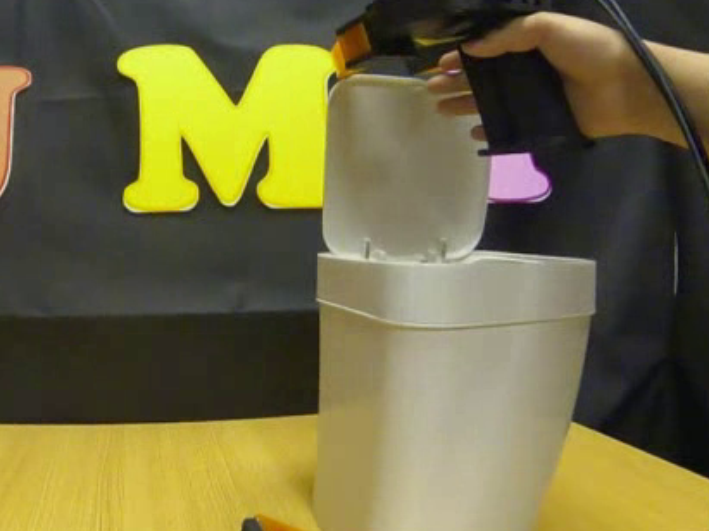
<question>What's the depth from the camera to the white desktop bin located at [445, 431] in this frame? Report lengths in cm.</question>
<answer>34 cm.</answer>
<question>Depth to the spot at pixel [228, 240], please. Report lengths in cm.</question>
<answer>78 cm.</answer>
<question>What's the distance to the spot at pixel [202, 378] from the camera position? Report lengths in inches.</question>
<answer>29 in.</answer>
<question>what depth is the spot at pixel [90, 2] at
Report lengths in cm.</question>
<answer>71 cm.</answer>
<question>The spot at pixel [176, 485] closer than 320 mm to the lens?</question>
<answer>No.</answer>
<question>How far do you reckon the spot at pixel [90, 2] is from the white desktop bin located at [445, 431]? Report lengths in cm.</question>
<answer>83 cm.</answer>
